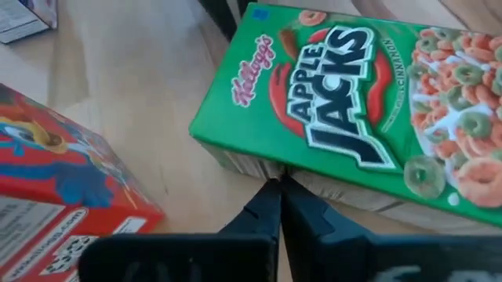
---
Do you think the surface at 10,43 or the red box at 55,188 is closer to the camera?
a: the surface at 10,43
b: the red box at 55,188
b: the red box at 55,188
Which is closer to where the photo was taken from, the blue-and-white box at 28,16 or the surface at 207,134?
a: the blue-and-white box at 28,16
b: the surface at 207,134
b: the surface at 207,134
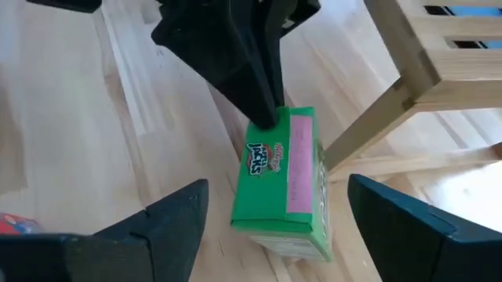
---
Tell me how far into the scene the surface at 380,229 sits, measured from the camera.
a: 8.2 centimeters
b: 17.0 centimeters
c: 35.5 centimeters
a: 8.2 centimeters
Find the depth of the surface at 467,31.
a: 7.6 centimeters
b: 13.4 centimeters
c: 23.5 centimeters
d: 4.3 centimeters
b: 13.4 centimeters
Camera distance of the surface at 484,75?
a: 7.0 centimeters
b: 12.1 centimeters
b: 12.1 centimeters
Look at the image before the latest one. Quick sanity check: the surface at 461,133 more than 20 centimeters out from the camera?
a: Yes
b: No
b: No
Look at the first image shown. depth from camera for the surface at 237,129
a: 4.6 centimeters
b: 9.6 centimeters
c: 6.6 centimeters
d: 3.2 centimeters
b: 9.6 centimeters
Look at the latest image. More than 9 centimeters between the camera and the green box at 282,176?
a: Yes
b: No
a: Yes
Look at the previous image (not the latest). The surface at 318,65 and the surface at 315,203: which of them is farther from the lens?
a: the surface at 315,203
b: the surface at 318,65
b: the surface at 318,65
